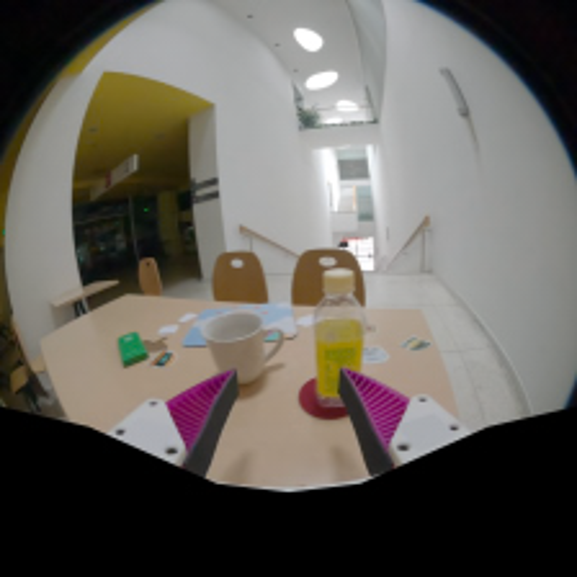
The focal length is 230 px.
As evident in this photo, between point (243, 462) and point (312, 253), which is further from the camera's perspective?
point (312, 253)

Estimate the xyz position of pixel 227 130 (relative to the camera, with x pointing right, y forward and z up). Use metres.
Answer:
(-1.165, 3.420, 3.020)

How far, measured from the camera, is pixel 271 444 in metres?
0.29

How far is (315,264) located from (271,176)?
14.235ft

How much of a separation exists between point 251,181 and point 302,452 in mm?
4746

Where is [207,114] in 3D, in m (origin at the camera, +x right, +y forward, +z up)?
(-1.563, 3.127, 3.322)

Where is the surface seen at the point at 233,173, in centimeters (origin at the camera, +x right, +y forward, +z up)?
(-104.5, 376.5, 213.8)

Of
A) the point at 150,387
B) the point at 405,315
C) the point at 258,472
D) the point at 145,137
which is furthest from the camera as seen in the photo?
the point at 145,137

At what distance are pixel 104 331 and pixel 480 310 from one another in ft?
11.82

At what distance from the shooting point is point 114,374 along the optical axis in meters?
0.41

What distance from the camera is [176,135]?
3.69 metres

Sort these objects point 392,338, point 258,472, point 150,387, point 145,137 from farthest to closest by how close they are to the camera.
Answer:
point 145,137 → point 392,338 → point 150,387 → point 258,472

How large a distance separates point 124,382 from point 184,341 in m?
0.22

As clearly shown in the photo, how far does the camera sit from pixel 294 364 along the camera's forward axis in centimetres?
48.7

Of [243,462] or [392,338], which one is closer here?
[243,462]

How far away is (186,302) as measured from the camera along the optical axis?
0.88m

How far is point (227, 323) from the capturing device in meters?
0.49

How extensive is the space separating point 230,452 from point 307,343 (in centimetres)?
34.3

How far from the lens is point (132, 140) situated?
2981 mm

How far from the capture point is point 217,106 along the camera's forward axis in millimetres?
3036

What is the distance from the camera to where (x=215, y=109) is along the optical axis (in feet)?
9.99

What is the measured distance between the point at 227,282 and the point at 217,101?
393.1cm
